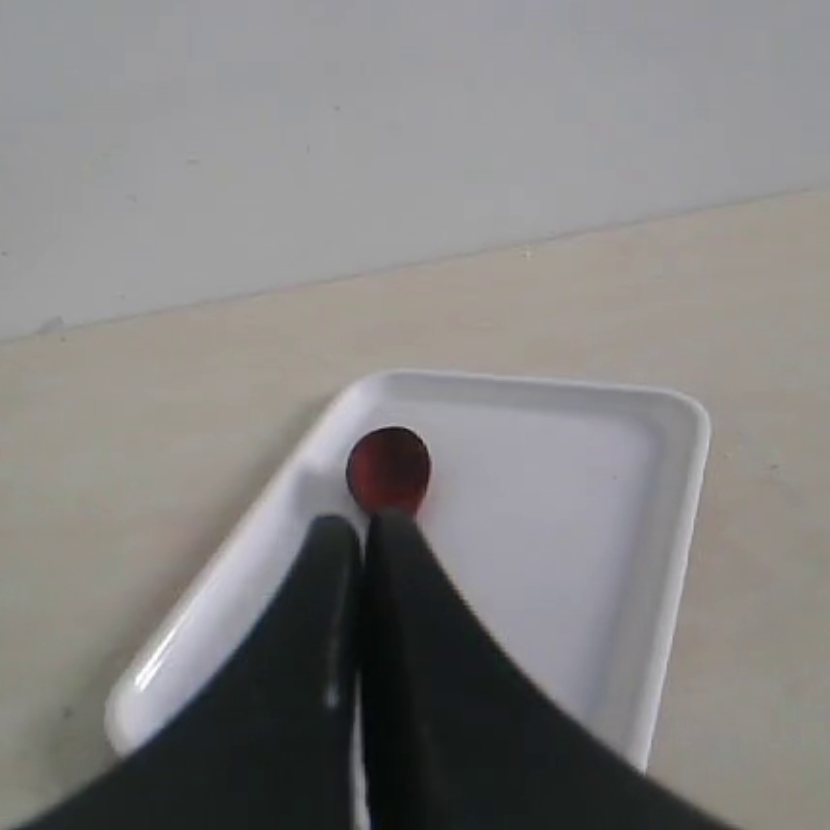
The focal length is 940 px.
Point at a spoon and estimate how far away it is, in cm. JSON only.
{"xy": [390, 460], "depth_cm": 45.4}
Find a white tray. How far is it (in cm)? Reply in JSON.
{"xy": [556, 517], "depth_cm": 42.7}
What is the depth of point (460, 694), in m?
0.077
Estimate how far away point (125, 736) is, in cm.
35.4
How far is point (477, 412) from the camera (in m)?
0.510
